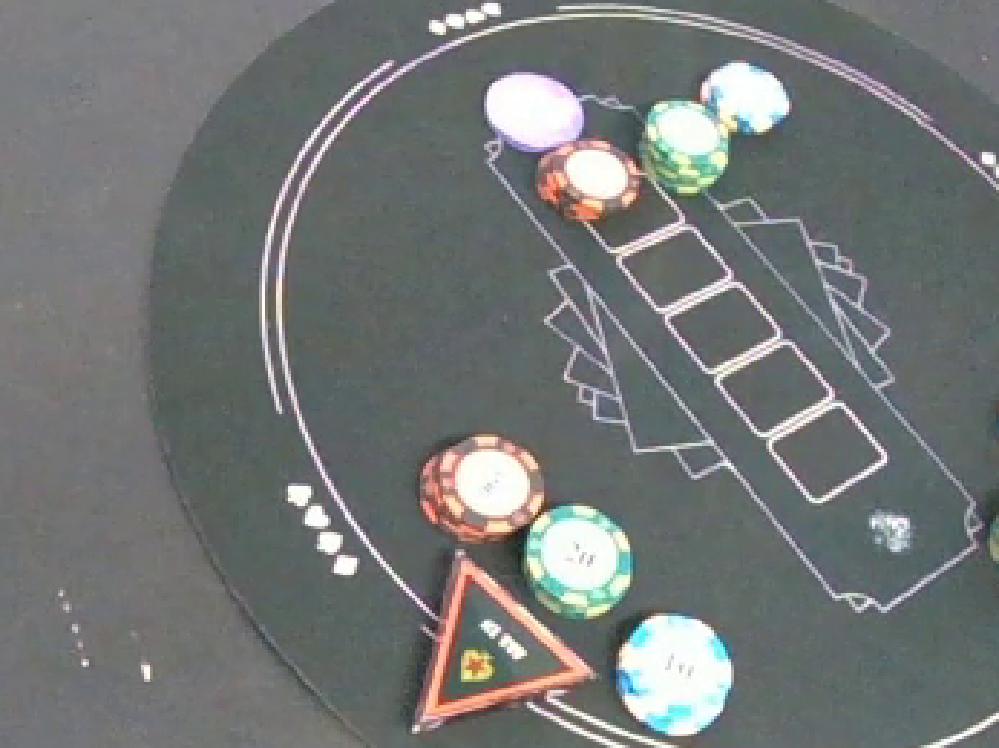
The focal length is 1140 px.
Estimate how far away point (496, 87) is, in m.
0.530
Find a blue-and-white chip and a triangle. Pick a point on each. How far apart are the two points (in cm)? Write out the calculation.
Blue-and-white chip: pixel (675, 674), depth ≈ 40.4 cm
Triangle: pixel (496, 660), depth ≈ 39.5 cm
Difference in the image plane ≈ 6.4 cm
Depth difference = 40.4 - 39.5 = 0.9 cm
Total distance = √(difference in the image plane² + depth difference²) = √(6.4² + 0.9²) = 6.5 cm
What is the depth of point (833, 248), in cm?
52.7
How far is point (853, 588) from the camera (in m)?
0.447
